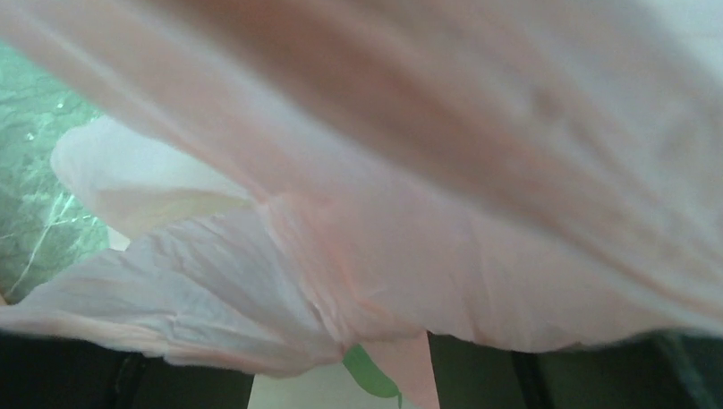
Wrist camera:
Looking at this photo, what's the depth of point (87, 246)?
0.204 m.

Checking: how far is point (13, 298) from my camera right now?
0.200 m.

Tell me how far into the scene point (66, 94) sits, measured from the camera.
0.208 m.

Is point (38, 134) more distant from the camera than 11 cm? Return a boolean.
True

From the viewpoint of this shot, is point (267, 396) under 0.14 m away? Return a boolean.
False

